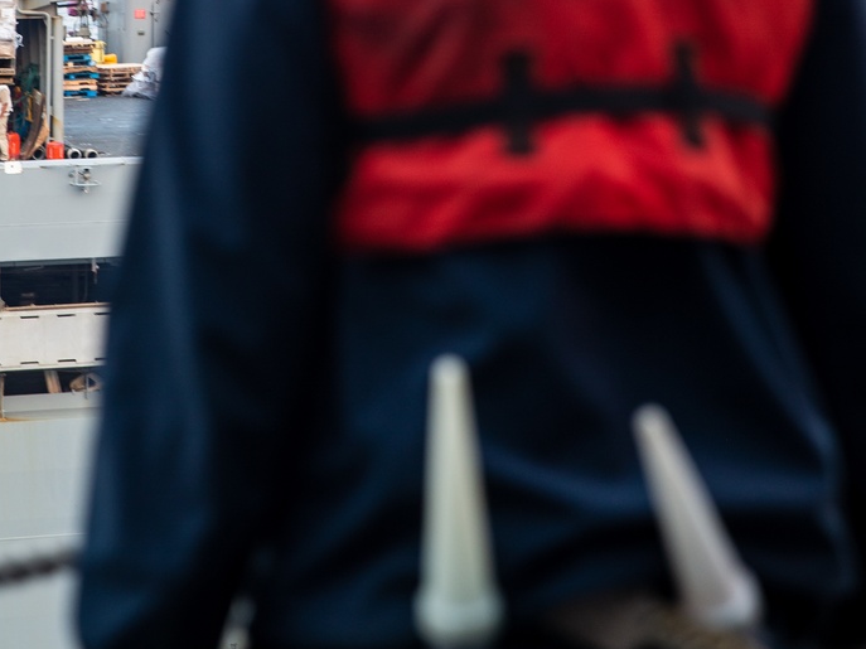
Query: What is the distance between the camera and the point at (625, 130), in m?
Result: 2.28
Query: Are the camera and the white cone at (456, 523) separated by more than 5m? True or false?
Result: false
Query: Please report the distance between the lens and the point at (816, 129). Use m.
Result: 2.35
Query: Camera distance of the point at (512, 487), in m?
Result: 2.26
